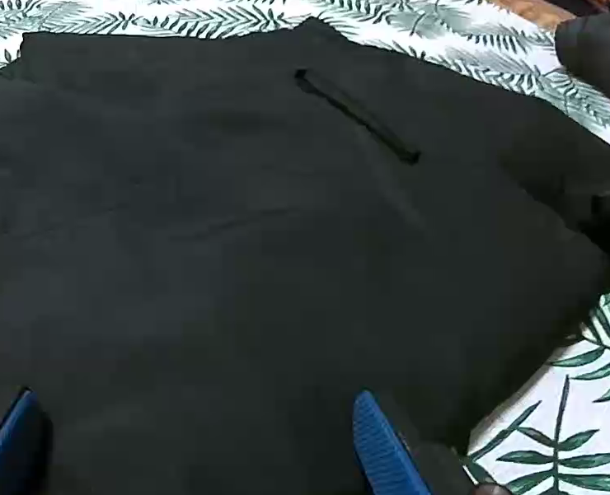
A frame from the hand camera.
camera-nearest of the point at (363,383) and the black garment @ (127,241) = point at (363,383)
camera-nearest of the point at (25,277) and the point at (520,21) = point at (25,277)
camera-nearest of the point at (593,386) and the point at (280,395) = point at (280,395)
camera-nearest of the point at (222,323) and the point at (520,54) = point at (222,323)
